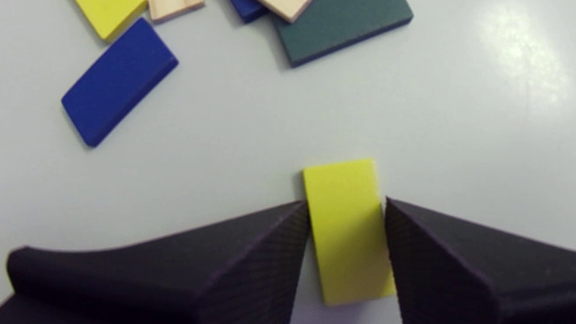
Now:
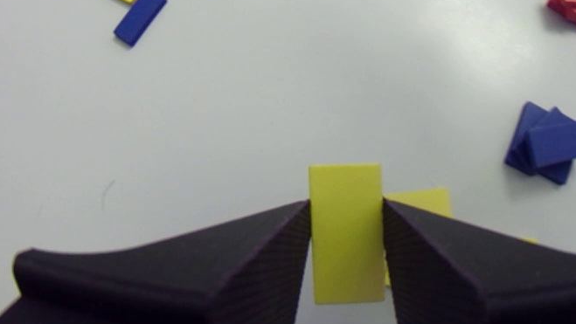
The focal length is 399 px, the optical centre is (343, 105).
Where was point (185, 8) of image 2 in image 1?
[216, 99]
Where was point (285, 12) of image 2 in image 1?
[430, 189]
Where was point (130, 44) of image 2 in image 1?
[92, 146]
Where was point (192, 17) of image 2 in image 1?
[228, 129]
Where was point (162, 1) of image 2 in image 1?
[168, 65]
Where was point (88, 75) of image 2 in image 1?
[19, 167]
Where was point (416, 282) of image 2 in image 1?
on the gripper
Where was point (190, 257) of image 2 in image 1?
on the gripper
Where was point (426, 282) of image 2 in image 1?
on the gripper
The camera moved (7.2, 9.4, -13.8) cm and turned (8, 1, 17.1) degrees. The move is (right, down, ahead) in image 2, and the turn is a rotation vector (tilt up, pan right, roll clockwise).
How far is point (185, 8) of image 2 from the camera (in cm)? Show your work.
Match in image 1: (216, 99)
Lens distortion: too large to triangulate
Estimated depth ≈ 25.6 cm
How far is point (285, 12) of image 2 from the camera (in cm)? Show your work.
Match in image 1: (430, 189)
Lens distortion: small
With the camera's turn undone = (430, 189) rotated by (-8, -1, -17.1) degrees = (456, 218)
Shift in y = 218 − 12 = 206 px
Pixels from centre = 218 − 105 = 113 px
Depth = (focal length × move down − pixels from centre × move ahead) ÷ shift = (399 × 9.4 − 113 × (-13.8)) ÷ 206 = (3750.6 − (-1559.4)) ÷ 206 = 5310 ÷ 206 = 25.8 cm
